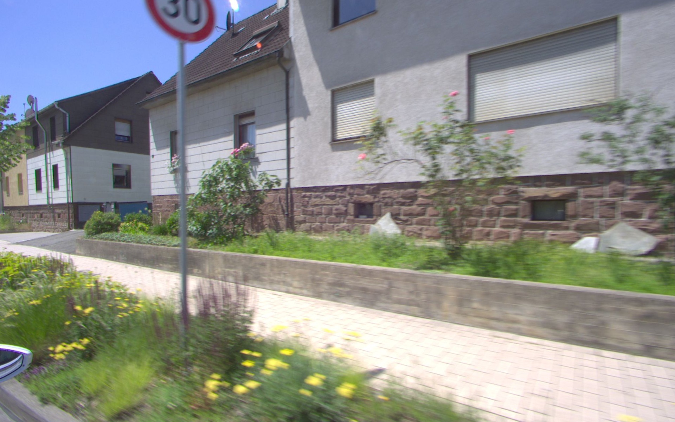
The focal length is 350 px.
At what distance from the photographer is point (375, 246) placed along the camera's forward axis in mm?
5911

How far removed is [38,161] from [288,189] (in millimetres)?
24402

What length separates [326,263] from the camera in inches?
220

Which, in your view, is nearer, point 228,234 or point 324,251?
point 324,251

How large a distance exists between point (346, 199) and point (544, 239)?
14.1ft

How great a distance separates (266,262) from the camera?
248 inches

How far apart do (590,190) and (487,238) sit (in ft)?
5.81

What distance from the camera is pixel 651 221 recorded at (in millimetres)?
5198

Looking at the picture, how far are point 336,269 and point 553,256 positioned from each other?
298 centimetres

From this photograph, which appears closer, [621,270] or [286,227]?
[621,270]

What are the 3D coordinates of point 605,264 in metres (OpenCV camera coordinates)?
(3.19, 0.54, 4.12)

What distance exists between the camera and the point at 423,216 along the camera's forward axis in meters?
7.33

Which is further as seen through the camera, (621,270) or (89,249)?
(89,249)

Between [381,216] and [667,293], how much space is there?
517cm

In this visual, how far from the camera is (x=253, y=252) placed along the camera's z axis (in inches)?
269

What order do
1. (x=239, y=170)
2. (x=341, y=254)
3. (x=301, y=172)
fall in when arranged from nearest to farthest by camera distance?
(x=341, y=254) < (x=239, y=170) < (x=301, y=172)

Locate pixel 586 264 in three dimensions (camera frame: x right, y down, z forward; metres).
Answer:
(2.74, 0.50, 3.80)

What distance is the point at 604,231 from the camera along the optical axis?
218 inches

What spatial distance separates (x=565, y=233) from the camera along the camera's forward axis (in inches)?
230

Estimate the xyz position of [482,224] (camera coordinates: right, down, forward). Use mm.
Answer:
(2771, 133, 6603)

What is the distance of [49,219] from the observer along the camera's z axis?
23.1m

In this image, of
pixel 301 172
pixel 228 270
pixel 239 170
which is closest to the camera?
pixel 228 270

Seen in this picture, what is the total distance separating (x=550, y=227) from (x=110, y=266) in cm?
1038
